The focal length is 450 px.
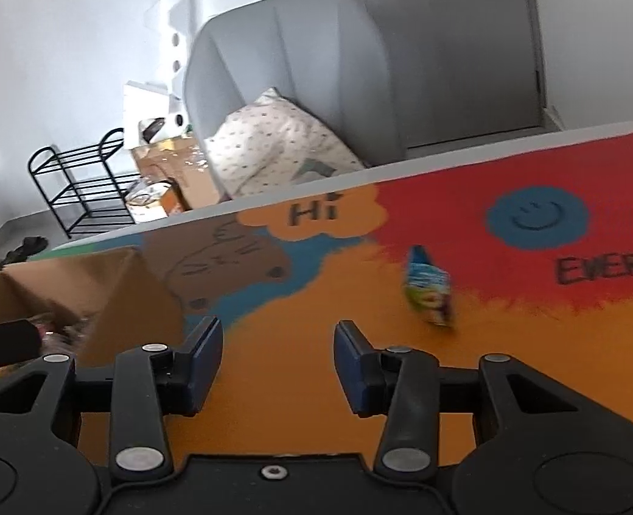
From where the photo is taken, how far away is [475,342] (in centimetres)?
28.6

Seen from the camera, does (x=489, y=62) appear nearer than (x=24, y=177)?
Yes

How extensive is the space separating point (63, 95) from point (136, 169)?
59.1 centimetres

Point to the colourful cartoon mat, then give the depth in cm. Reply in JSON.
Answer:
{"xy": [530, 330], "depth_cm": 27.8}

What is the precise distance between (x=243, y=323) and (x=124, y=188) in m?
1.83

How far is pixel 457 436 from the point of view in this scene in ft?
0.75

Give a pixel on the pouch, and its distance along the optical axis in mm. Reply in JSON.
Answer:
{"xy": [429, 287], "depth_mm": 293}

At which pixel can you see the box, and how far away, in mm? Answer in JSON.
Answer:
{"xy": [115, 299], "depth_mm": 260}

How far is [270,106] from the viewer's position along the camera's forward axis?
0.92 metres

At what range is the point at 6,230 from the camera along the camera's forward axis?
2.48m

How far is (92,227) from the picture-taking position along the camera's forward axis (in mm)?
2216

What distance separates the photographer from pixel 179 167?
177.6 centimetres

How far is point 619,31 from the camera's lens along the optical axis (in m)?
0.93

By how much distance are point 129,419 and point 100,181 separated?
2.47m

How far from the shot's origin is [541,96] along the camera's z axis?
5.768ft

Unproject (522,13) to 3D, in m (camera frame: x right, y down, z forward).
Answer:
(0.878, -0.972, 1.540)

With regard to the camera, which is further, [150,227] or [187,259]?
[150,227]

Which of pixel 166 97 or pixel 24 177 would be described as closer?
pixel 166 97

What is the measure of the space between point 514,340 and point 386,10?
1.70m

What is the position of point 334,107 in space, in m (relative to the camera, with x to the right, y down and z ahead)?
(0.043, -0.329, 0.967)
